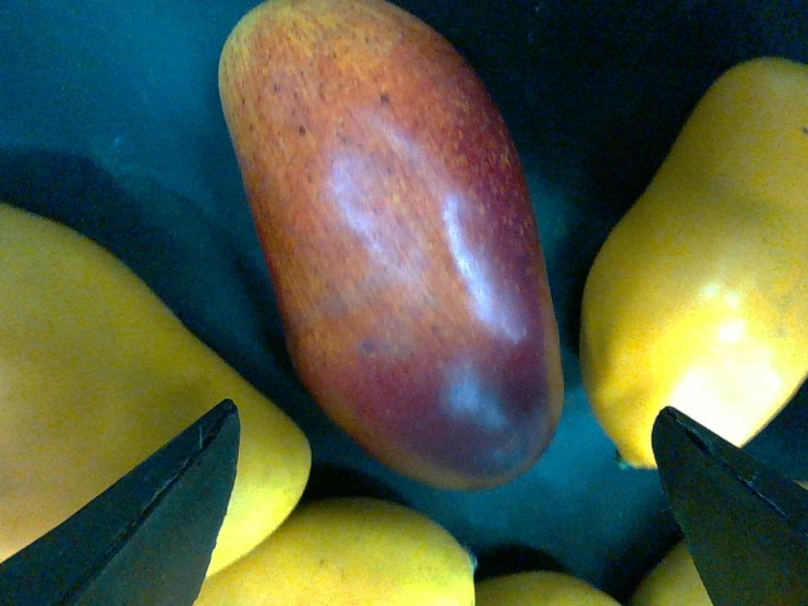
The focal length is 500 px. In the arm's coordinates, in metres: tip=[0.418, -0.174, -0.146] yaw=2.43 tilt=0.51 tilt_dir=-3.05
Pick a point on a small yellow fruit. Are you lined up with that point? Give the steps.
Small yellow fruit: at (344, 552)
Where the gripper would land: (439, 418)
Error right in the picture ≈ -0.014 m
Error up in the picture ≈ -0.042 m
Picture right, in the arm's axes = (cos(yaw), sin(yaw)) = (cos(2.43), sin(2.43)) = (-0.757, 0.653)
Picture up, in the arm's axes = (-sin(yaw), cos(yaw)) = (-0.653, -0.757)
Move = error right * picture right + error up * picture up = -0.014 * (-0.757, 0.653) + (-0.042) * (-0.653, -0.757) = (0.038, 0.023) m
New position = tip + move = (0.418, -0.174) + (0.038, 0.023) = (0.456, -0.151) m
Length of the move = sqrt(0.038^2 + 0.023^2) = 0.044 m
Lined up (within 0.02 m)? 0.044 >= 0.02, so no
